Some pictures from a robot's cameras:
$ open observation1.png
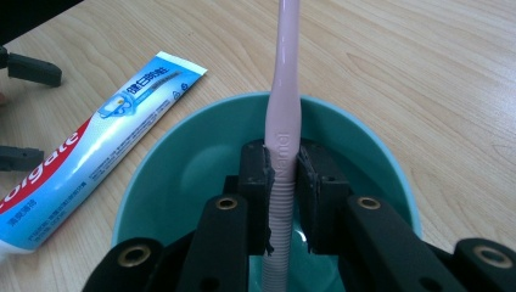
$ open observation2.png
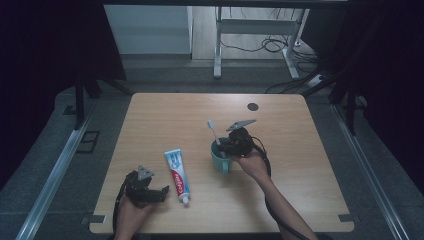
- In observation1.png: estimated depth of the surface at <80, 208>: 0.200 m
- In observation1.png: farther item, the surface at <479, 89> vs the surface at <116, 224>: The surface at <479, 89>
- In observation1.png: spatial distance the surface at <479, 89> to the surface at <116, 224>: 0.247 m
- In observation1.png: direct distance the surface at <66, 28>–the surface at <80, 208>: 0.250 m
